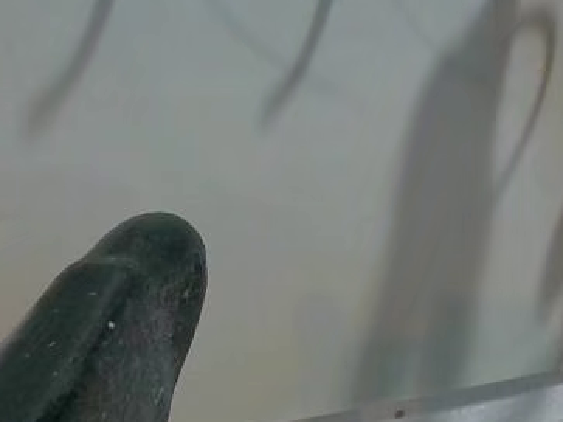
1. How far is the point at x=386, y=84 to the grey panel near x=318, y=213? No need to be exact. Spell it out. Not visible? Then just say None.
Two inches
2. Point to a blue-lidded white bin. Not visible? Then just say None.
None
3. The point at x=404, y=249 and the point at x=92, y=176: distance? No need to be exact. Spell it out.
Four inches
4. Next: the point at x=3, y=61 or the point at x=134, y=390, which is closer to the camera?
The point at x=134, y=390
